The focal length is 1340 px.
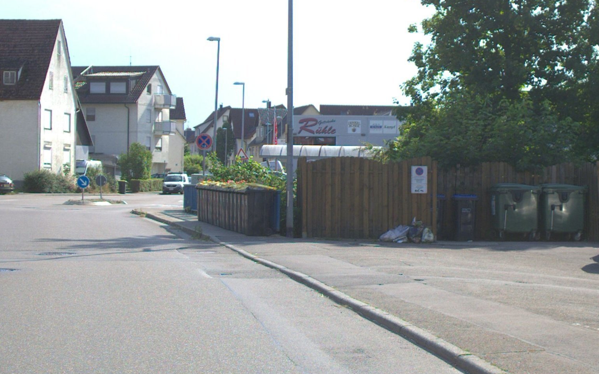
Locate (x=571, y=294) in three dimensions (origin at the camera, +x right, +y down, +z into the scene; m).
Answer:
(3.43, 1.34, 16.95)

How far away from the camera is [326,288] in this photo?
57.4ft

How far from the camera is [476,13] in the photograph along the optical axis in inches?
1606

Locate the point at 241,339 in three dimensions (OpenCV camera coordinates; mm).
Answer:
(-541, 1426, 12613)

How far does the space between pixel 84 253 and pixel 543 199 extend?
11312 millimetres

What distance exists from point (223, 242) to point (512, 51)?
56.3 feet

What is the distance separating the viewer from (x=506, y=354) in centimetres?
1118

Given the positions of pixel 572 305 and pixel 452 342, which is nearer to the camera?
pixel 452 342

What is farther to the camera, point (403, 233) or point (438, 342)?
point (403, 233)

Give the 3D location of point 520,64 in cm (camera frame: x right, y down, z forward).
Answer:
(646, -355, 3930)

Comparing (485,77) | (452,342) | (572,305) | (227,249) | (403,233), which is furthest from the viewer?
(485,77)

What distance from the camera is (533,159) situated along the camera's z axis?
31478mm

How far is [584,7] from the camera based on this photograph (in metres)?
40.6

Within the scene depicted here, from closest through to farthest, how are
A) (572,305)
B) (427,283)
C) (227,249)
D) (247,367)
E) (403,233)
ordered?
(247,367)
(572,305)
(427,283)
(227,249)
(403,233)

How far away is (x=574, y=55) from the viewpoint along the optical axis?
4138cm

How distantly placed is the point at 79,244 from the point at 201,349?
15.2 meters

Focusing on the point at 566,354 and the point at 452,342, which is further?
the point at 452,342

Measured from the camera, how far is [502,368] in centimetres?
1051

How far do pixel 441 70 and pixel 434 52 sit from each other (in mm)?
1948

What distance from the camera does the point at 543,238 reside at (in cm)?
3104

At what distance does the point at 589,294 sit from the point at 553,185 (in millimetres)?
13784

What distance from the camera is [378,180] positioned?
1169 inches

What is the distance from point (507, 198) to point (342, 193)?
4209mm
